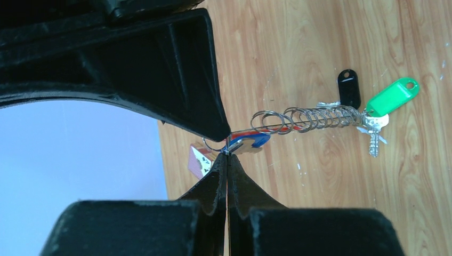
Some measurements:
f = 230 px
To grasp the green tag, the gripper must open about 2.1 centimetres.
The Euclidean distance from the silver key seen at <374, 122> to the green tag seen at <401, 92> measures 3.9 centimetres.
